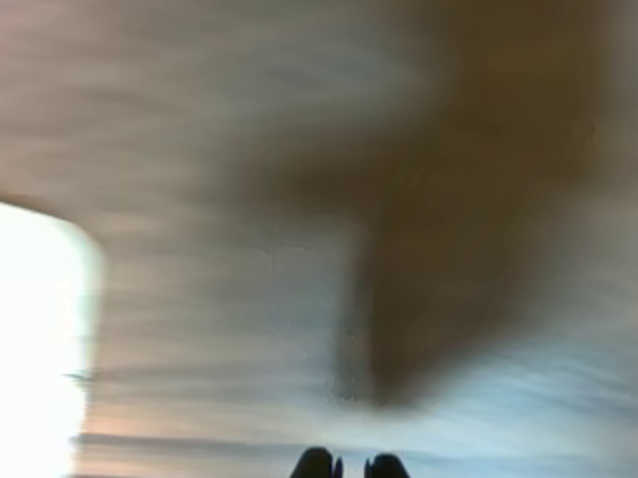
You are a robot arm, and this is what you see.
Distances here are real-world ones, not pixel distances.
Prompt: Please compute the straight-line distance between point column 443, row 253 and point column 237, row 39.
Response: 41mm

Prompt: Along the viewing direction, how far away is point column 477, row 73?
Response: 82mm

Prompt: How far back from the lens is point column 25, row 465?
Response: 128mm

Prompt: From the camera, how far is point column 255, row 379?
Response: 108mm

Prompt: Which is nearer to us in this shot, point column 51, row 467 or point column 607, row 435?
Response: point column 607, row 435

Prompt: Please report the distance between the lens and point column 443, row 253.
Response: 92mm

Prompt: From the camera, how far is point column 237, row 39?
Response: 87mm

